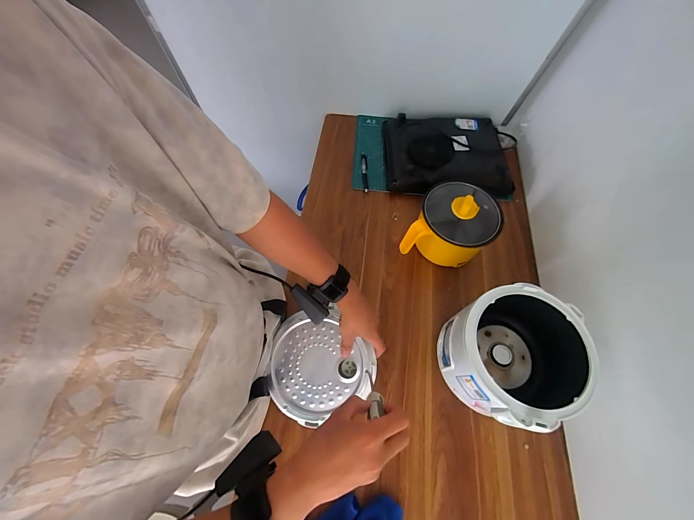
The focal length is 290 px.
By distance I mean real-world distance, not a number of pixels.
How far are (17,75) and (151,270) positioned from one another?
13.6cm

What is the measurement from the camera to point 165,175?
0.855 ft

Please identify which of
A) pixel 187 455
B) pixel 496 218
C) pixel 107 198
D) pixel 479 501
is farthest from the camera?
pixel 496 218

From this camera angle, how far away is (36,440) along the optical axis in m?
0.174

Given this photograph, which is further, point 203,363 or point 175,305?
point 203,363

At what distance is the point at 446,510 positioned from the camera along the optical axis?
0.514m

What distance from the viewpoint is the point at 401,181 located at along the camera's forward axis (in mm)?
791

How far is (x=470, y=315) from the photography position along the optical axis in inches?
19.16

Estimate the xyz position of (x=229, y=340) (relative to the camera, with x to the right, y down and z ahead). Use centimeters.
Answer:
(-13.3, 9.2, 33.5)

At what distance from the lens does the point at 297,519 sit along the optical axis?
284 millimetres

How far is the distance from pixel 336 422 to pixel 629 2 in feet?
3.129

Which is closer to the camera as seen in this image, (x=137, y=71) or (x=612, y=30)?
(x=137, y=71)

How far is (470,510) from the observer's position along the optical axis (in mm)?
517

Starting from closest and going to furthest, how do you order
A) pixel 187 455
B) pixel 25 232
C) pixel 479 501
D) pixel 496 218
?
pixel 25 232 → pixel 187 455 → pixel 479 501 → pixel 496 218

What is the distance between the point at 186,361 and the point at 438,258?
57.1cm

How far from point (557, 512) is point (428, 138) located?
2.815 ft

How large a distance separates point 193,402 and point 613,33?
3.442 feet

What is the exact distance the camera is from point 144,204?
0.228 metres

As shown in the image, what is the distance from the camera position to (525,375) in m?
0.538

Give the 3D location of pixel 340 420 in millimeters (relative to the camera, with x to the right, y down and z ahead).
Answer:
(-7, 185, 339)

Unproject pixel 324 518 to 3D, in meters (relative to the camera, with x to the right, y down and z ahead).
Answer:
(-0.038, 0.432, 0.491)

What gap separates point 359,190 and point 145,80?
602 millimetres

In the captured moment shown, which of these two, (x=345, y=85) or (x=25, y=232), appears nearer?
(x=25, y=232)
